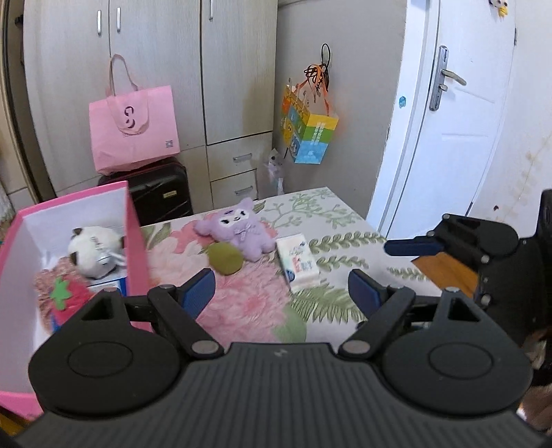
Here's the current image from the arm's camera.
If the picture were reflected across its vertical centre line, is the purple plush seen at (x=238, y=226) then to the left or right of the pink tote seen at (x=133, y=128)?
Left.
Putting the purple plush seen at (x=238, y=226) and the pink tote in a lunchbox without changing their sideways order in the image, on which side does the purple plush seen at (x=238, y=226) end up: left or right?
Right.
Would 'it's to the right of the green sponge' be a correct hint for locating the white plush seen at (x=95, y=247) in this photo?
No.
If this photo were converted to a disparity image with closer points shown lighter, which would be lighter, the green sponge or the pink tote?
The green sponge.
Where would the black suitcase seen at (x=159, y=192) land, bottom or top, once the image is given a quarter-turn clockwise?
Top.
